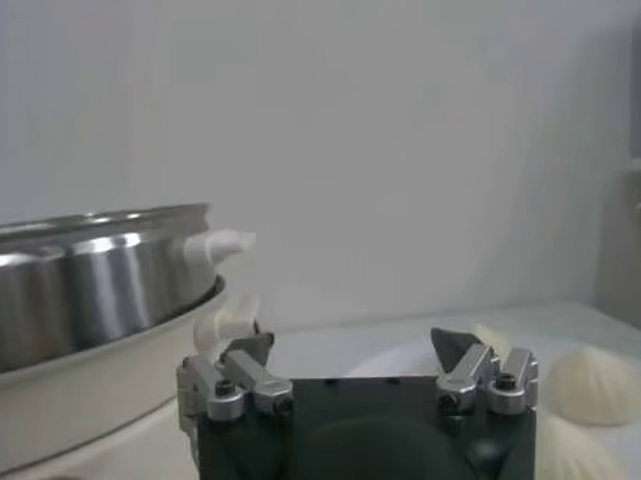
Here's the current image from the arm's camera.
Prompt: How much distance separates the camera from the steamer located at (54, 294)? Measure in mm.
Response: Approximately 244 millimeters.

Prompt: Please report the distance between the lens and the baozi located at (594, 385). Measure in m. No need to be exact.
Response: 0.36 meters from the camera.

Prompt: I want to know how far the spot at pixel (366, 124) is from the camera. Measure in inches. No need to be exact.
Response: Close to 25 inches.

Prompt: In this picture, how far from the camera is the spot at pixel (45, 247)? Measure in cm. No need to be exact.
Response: Around 24 centimeters.

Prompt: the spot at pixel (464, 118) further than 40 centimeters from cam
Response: yes

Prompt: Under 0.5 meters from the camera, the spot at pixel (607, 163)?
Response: no

